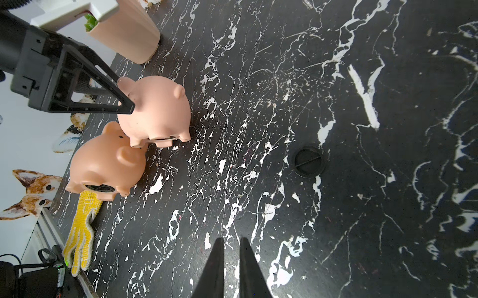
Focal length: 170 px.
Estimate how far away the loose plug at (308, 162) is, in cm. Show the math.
True size: about 3.5 cm
Opposite edges: (308, 146), (308, 177)
Size in pixels = 177 - 146 = 31 px
Distance = focal length * true size / size in pixels = 170 * 3.5 / 31 = 19.2 cm
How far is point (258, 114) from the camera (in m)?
0.249
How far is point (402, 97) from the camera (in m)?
0.170
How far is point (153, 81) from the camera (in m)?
0.242
